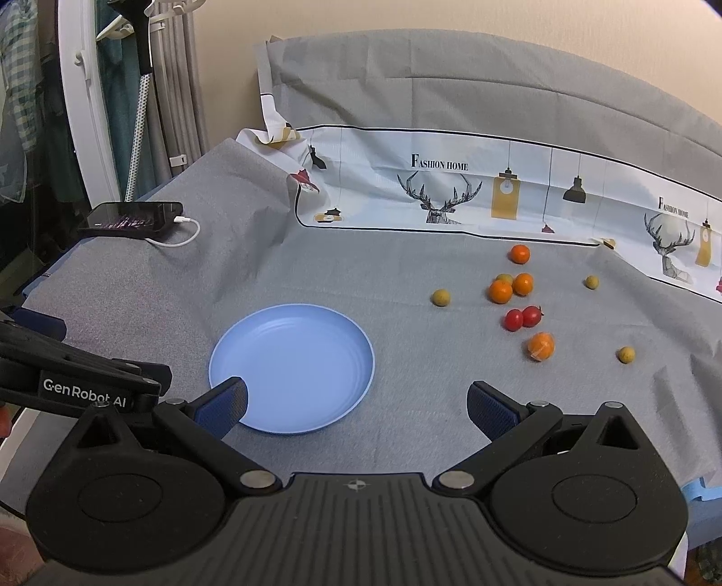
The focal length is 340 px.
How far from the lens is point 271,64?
648 millimetres

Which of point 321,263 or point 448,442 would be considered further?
point 321,263

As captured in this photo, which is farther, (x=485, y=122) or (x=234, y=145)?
(x=485, y=122)

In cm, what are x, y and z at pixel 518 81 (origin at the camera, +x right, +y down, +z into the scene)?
(34.1, -47.2, 54.7)

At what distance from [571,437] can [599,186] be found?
765mm

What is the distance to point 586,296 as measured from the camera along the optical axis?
514mm

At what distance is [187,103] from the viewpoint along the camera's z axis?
847 mm

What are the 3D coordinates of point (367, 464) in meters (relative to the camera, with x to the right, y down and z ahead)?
(0.009, 0.166, 0.320)

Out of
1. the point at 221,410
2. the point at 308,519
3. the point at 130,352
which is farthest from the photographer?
the point at 130,352

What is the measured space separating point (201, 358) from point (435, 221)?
53.6cm

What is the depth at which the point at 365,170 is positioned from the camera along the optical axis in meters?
0.72

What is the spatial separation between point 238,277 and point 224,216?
9.6 centimetres

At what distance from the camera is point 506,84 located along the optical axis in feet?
1.83

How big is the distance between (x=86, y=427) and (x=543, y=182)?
80.8cm

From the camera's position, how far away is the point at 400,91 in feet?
2.06

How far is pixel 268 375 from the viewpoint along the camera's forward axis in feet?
1.29

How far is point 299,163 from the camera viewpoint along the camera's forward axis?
673 millimetres

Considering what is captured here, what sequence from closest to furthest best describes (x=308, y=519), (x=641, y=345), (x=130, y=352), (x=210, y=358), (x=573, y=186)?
1. (x=308, y=519)
2. (x=130, y=352)
3. (x=210, y=358)
4. (x=641, y=345)
5. (x=573, y=186)

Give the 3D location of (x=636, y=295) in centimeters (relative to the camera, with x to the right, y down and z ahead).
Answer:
(53.3, -1.3, 48.8)

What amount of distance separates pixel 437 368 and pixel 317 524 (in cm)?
38.8

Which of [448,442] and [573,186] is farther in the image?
[573,186]

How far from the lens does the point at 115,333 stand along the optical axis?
0.968 feet

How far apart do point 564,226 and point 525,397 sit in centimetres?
48.6
